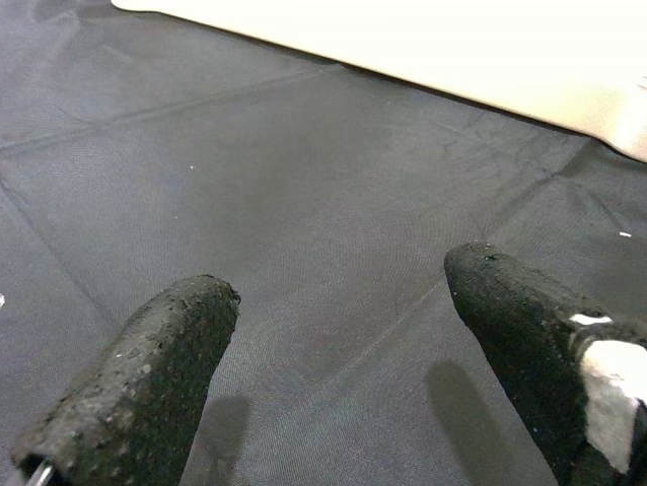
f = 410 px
Seen from the camera, pixel (55, 250) lies at a depth of 18.7 centimetres.
Seen from the camera, pixel (19, 457) lies at a depth of 5.0 centimetres.
Seen from the camera, pixel (281, 102) lies at a depth of 30.2 centimetres.
Seen from the camera, pixel (199, 391) lies at a depth of 7.9 centimetres.
Seen from the camera, pixel (606, 339) lies at a depth of 6.0 centimetres.
Seen from the camera, pixel (377, 106) lies at a depth of 30.8 centimetres.
